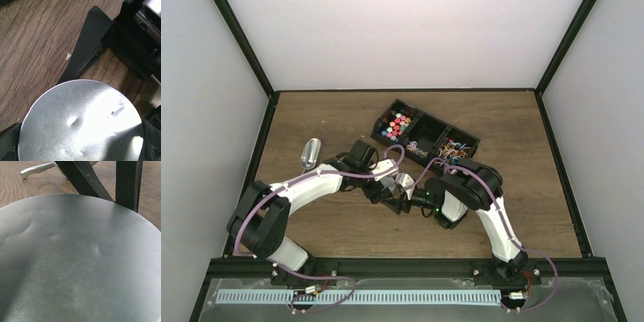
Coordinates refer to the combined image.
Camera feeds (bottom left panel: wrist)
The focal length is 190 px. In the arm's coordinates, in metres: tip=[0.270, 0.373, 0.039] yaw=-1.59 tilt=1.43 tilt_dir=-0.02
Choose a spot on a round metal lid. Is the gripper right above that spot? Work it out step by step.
Round metal lid: pixel (64, 276)
Spot straight below the gripper: (61, 310)
Gap right in the picture ≈ 0.000 m
Gap up in the picture ≈ -0.015 m (as if seen from straight overhead; perspective puts the point's pixel above the landing spot)
Picture right, in the arm's axes = (cos(yaw), sin(yaw)) = (cos(-1.59), sin(-1.59)) = (-0.019, -1.000)
Picture up, in the arm's axes = (-sin(yaw), cos(yaw)) = (1.000, -0.019)
Move = gap right × picture right + gap up × picture up = 0.000 × (-0.019, -1.000) + (-0.015) × (1.000, -0.019) = (-0.015, 0.000) m
Target = tip + move = (0.270, 0.373) + (-0.015, 0.000) = (0.255, 0.373) m
Length of the move = √((-0.015)² + 0.000²) = 0.015 m
Lined up (within 0.02 m)? 0.015 < 0.02, so yes
